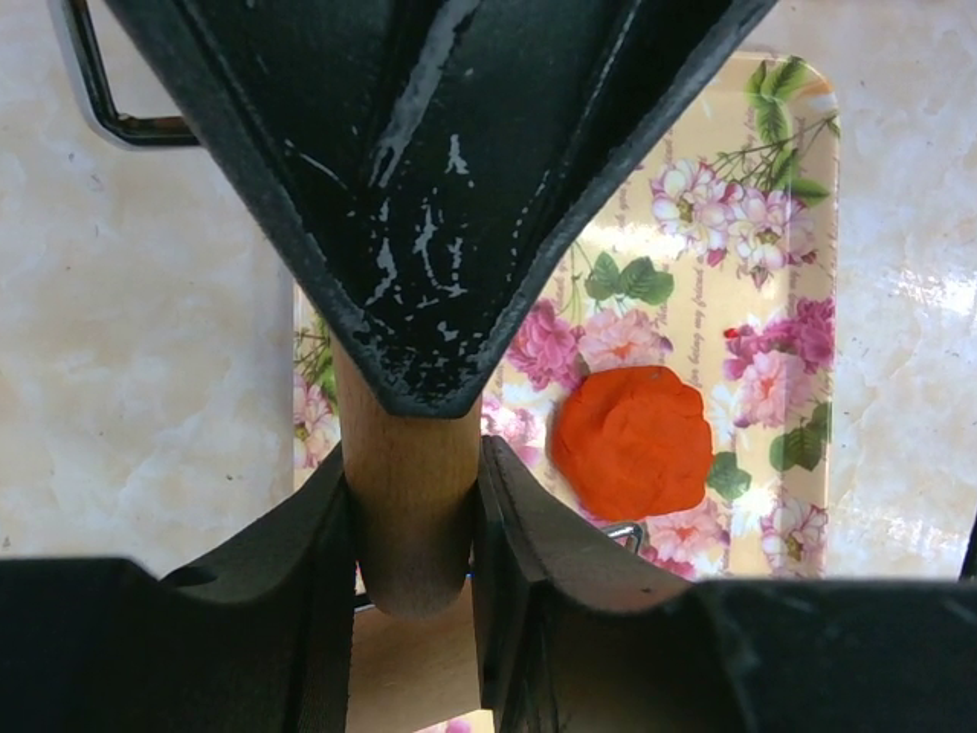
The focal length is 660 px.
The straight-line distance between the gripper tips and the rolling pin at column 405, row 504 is 0.041 m.
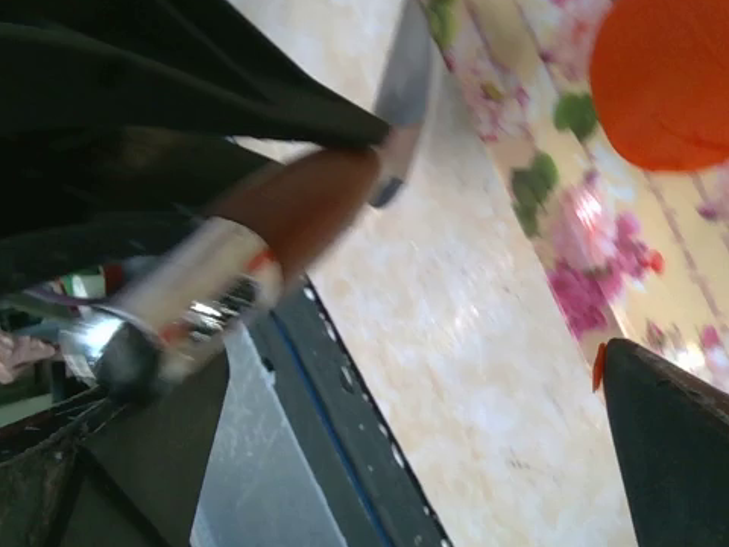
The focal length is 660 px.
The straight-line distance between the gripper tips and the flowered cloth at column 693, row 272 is 0.115 m.
